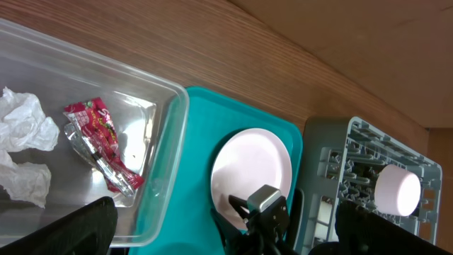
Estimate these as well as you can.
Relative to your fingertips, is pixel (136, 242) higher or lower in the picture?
Pixel (136, 242) is lower in the picture.
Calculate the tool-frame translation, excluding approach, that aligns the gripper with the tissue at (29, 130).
The sideways and vertical offset from the gripper's axis to the tissue at (29, 130) is 22.8 centimetres to the left and 4.6 centimetres down.
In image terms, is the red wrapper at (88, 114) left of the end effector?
yes
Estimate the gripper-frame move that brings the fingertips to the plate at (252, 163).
The hand-frame displacement from the fingertips to the plate at (252, 163) is 5.0 centimetres to the right, 19.1 centimetres down and 30.8 centimetres forward.
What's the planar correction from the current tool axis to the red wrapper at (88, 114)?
It's 17.3 centimetres to the left and 3.8 centimetres down in the gripper's frame.
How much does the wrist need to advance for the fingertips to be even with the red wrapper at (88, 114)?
19.3 centimetres ahead.
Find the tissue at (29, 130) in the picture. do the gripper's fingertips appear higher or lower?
The gripper's fingertips are lower in the picture.
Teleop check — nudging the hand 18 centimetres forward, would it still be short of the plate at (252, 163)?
yes
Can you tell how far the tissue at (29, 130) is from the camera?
I'd say 26.2 centimetres.
